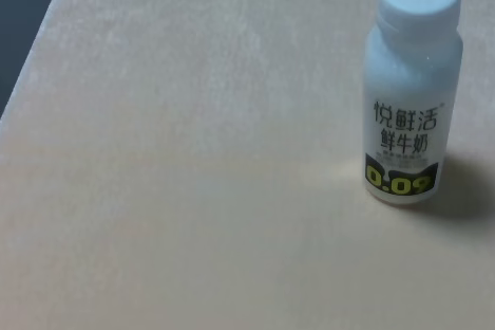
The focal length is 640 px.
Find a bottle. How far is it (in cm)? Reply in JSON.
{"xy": [413, 105], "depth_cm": 32.8}
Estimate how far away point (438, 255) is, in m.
0.380
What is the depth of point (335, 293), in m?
0.366
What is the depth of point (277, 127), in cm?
44.4
